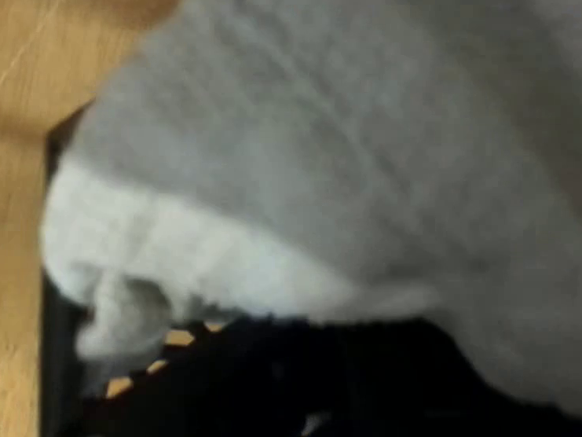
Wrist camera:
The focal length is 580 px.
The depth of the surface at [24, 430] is 10 inches.
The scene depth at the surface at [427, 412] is 4 inches.
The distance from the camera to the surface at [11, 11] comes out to 8 inches.
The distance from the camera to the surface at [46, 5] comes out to 8 inches.
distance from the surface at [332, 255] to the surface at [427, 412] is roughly 1 inch
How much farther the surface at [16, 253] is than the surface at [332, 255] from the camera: 5 inches.
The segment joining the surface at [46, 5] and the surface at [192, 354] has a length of 6 inches.
